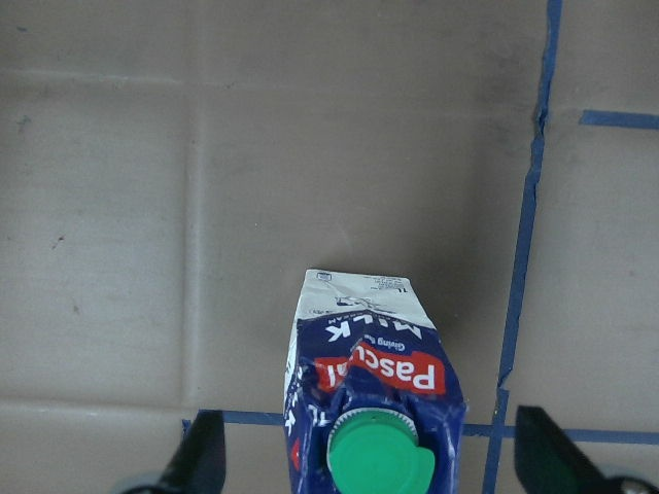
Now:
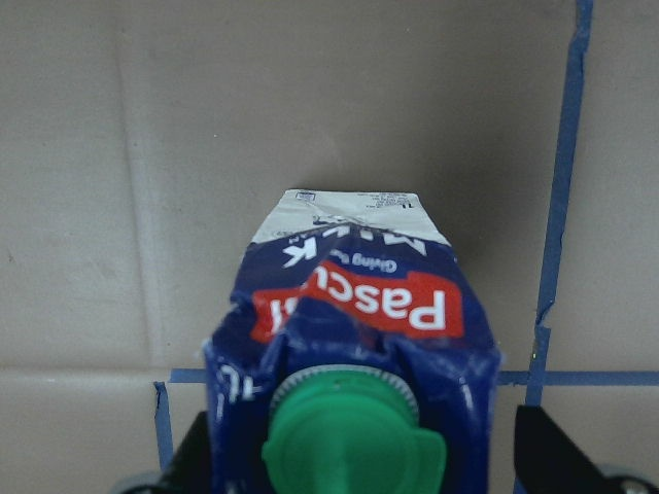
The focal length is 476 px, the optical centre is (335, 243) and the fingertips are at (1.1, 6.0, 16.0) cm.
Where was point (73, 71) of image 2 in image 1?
[150, 169]
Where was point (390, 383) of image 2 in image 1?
[402, 420]
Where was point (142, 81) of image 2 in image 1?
[203, 180]
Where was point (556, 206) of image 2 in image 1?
[515, 294]
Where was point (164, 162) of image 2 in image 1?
[212, 241]
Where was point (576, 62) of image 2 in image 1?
[530, 190]
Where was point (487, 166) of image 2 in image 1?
[463, 261]
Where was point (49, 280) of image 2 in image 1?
[106, 329]
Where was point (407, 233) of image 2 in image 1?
[406, 318]
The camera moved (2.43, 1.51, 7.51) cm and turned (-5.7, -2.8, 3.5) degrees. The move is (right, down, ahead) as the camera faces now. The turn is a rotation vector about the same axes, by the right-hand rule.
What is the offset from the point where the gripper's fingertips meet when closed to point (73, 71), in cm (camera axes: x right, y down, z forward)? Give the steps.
In image 1: (150, 169)
Lens distortion: small
Without the rotation = (150, 169) rotated by (5.7, 2.8, -3.5) degrees = (167, 132)
Shift in x = 167 − 73 = 94 px
Pixels from centre = 167 − 335 = -168 px
Depth = (focal length × move right − pixels from centre × move ahead) / shift = (476 × 2.43 − (-168) × 7.51) / 94 = (1156.68 − (-1261.68)) / 94 = 2418.36 / 94 = 25.7 cm
Right of the camera = (x − centre x) × depth / focal length = (73 − 335) × 25.7 / 476 = -14.1 cm
Down from the camera = (y − centre y) × depth / focal length = (71 − 243) × 25.7 / 476 = -9.3 cm
From the fingertips = (right, down, depth) − fingertips = (-14.1, -9.3, 25.7) − (1.1, 6.0, 16.0) = (-15.2, -15.3, 9.7) cm
Is that point where the fingertips would close? no
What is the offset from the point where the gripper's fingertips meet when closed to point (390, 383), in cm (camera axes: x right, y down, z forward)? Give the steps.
In image 1: (402, 420)
Lens distortion: small
Without the rotation = (402, 420) rotated by (5.7, 2.8, -3.5) degrees = (433, 364)
Shift in x = 433 − 390 = 43 px
Pixels from centre = 433 − 335 = 98 px
Depth = (focal length × move right − pixels from centre × move ahead) / shift = (476 × 2.43 − 98 × 7.51) / 43 = (1156.68 − 735.98) / 43 = 420.7 / 43 = 9.8 cm
Right of the camera = (x − centre x) × depth / focal length = (390 − 335) × 9.8 / 476 = 1.1 cm
Down from the camera = (y − centre y) × depth / focal length = (383 − 243) × 9.8 / 476 = 2.9 cm
From the fingertips = (right, down, depth) − fingertips = (1.1, 2.9, 9.8) − (1.1, 6.0, 16.0) = (0.0, -3.1, -6.2) cm
Is that point where the fingertips would close? no
